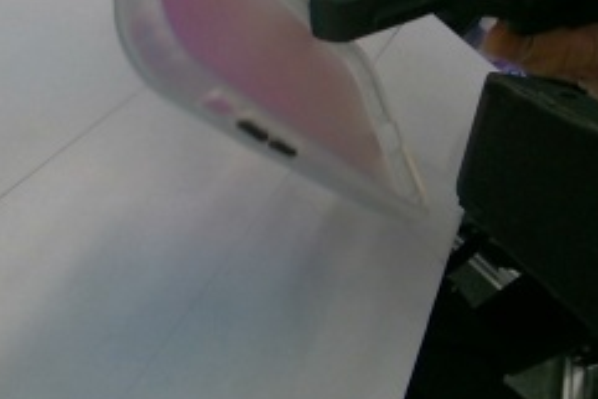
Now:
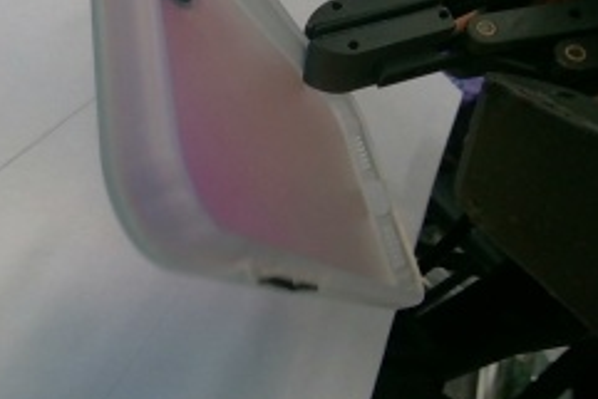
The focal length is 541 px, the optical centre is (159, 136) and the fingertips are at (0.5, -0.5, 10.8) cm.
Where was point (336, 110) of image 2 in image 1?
[350, 66]
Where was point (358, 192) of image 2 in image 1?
[372, 134]
